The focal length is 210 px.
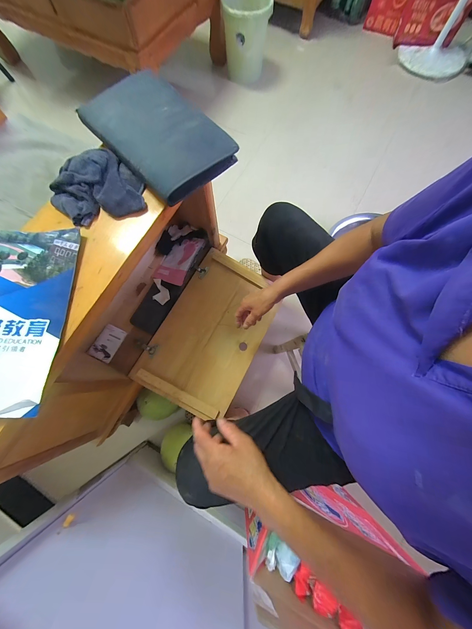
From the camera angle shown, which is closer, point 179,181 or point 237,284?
point 179,181

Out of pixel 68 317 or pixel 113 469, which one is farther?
pixel 113 469

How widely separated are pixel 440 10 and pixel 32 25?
219.6cm

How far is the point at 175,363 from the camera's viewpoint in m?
0.631

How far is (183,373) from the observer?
63.0 centimetres

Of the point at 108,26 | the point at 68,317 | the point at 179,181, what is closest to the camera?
the point at 68,317

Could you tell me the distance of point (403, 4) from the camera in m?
1.240

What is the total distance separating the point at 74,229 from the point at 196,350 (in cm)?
41.9

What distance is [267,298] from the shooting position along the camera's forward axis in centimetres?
45.3

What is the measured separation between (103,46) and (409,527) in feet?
5.803

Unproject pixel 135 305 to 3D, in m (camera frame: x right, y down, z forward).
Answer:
(-0.317, -0.030, 0.679)

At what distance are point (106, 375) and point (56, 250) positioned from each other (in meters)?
0.321

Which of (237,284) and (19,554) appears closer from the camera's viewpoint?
(19,554)

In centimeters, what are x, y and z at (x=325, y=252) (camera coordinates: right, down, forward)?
(16.8, -11.6, 40.4)

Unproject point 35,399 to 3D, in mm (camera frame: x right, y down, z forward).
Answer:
(-258, 110, 275)

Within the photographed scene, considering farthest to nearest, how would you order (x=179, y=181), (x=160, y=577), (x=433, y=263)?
(x=160, y=577)
(x=179, y=181)
(x=433, y=263)

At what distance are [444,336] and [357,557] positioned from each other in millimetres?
264

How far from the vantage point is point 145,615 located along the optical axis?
35.6 centimetres

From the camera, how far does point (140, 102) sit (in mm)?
385

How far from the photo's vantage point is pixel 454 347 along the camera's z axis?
0.165 metres

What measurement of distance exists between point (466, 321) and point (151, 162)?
17.55 inches

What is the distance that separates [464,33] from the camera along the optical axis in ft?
4.215

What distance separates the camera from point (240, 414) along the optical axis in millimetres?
737
